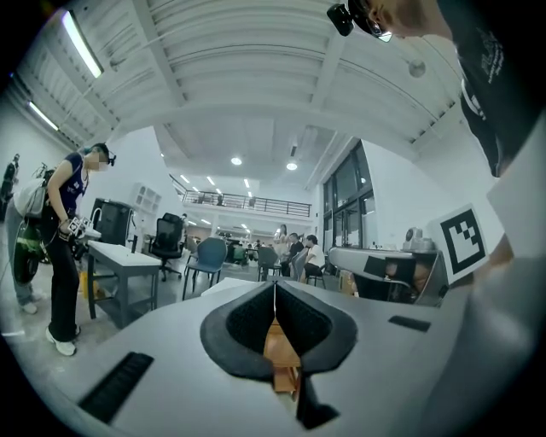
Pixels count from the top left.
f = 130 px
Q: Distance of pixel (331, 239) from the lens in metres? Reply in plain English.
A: I'd estimate 4.82 m.
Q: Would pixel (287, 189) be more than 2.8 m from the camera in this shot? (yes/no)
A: Yes
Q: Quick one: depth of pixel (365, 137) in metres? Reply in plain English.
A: Roughly 1.44 m from the viewpoint.
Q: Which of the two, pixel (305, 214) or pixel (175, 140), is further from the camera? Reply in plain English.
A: Pixel (305, 214) is more distant.
